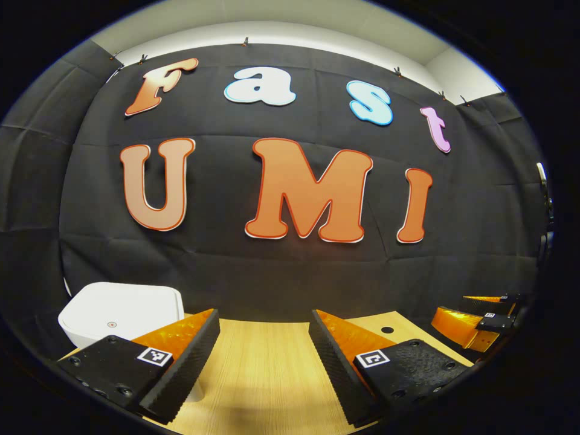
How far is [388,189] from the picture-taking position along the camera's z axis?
59.3 centimetres

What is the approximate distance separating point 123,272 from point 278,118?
850mm

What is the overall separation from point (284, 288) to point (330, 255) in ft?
0.640

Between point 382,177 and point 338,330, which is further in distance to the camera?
point 382,177

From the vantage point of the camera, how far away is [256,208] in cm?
55.4

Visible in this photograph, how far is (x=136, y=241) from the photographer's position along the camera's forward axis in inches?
20.24

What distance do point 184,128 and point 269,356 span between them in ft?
2.923

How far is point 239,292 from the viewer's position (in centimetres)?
58.7

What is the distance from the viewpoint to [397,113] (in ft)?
2.001

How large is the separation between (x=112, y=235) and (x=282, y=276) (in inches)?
25.38

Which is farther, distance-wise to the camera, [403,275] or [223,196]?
[403,275]

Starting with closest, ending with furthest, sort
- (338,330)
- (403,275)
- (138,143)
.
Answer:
(338,330)
(138,143)
(403,275)

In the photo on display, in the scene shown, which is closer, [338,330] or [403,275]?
[338,330]

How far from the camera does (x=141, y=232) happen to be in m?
0.520

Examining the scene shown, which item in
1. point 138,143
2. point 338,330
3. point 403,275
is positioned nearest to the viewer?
point 338,330

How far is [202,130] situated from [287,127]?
27.8 centimetres

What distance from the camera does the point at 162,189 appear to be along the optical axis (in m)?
0.514

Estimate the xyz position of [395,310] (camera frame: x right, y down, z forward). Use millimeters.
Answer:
(487, 456, 679)

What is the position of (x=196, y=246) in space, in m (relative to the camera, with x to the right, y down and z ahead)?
(-0.290, 0.103, 0.548)

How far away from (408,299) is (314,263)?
1.737 feet

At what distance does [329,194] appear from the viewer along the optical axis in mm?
565

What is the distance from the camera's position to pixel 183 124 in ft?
1.684

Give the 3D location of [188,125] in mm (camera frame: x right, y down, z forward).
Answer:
(-328, -357, 516)
